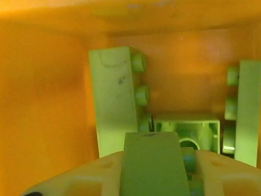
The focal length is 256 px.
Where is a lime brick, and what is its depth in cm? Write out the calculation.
Location: (152, 168)
Endpoints: (121, 177), (187, 177)
Apparent size = 187 - 121 = 66 px
Physical size: about 1.8 cm
Depth = focal length * physical size / apparent size = 256 * 1.8 / 66 = 7.0 cm
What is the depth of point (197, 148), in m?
0.122
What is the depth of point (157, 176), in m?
0.069
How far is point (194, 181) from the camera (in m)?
0.068
